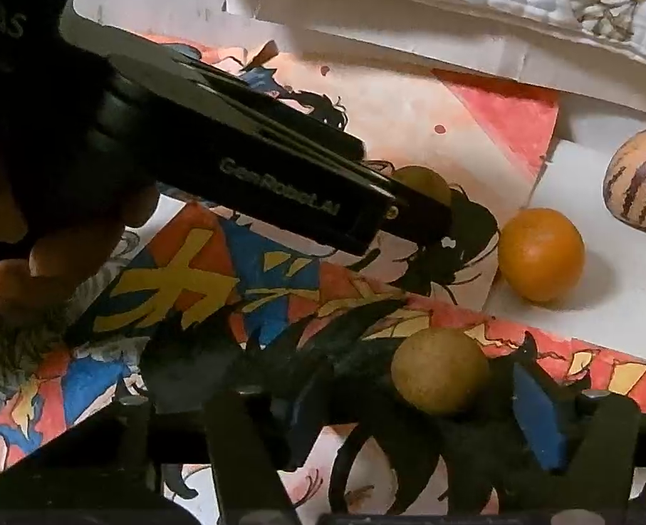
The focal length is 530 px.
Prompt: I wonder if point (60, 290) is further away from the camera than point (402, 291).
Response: no

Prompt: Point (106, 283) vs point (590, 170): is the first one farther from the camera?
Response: no

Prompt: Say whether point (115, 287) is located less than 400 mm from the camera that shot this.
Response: yes

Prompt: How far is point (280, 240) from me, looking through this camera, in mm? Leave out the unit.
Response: 227

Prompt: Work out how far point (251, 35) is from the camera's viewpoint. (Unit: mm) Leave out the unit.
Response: 361

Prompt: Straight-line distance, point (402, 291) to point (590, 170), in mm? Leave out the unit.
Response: 134

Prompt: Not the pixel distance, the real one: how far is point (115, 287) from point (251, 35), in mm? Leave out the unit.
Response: 232

